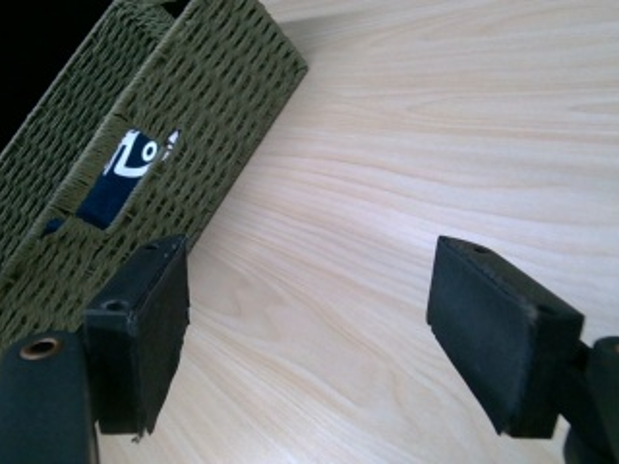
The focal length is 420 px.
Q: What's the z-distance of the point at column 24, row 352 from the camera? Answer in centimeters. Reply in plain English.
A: The point at column 24, row 352 is at a depth of 6.1 cm.
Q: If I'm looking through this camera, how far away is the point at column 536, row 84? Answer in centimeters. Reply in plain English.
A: Along the camera's viewing axis, the point at column 536, row 84 is 26.0 cm out.
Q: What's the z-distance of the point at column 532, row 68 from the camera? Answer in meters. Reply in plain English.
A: The z-distance from the camera to the point at column 532, row 68 is 0.265 m.
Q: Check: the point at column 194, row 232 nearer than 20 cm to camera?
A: Nope
